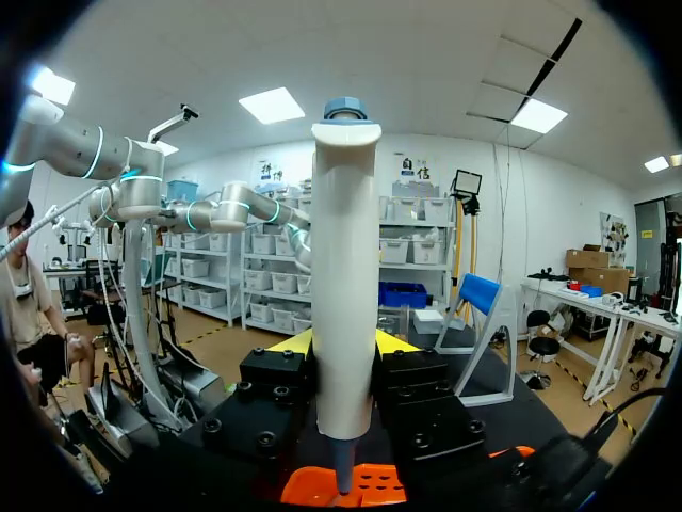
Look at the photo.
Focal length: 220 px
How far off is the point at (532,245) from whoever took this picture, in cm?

Approx. 228.0 cm.

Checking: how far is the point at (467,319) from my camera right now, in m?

Approx. 2.046 m.

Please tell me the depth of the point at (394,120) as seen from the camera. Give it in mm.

Approx. 2345 mm.

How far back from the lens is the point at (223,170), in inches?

Approx. 127.3 in.

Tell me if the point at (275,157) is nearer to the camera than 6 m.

Yep.

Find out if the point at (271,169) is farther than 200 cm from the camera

Yep.

